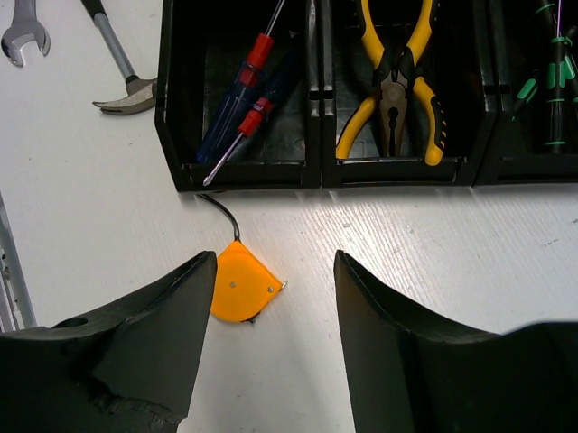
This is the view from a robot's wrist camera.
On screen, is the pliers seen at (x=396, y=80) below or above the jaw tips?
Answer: above
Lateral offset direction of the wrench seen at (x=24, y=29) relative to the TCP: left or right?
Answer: left
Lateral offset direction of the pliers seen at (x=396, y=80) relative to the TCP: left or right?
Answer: right
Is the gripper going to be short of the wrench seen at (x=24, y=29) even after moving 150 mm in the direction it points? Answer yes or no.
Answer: yes
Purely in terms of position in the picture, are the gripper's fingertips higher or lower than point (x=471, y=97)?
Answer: lower
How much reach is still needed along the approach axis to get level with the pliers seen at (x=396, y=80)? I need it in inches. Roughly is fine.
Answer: 7 in
